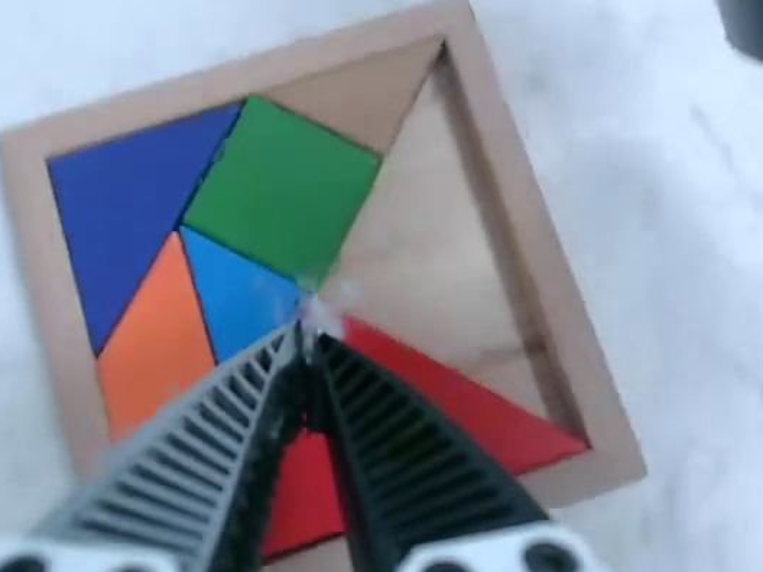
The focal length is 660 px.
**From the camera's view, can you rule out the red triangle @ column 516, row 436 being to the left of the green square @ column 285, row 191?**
yes

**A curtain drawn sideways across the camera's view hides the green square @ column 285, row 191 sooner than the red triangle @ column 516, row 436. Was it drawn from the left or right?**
left

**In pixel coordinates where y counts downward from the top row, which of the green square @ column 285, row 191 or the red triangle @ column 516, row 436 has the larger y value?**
the red triangle

